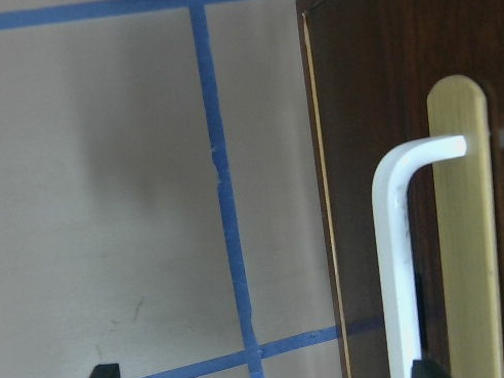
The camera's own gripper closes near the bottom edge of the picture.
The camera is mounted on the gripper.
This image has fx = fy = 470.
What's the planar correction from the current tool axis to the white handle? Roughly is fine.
5 cm to the right; 7 cm up
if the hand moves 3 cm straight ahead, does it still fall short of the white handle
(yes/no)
no
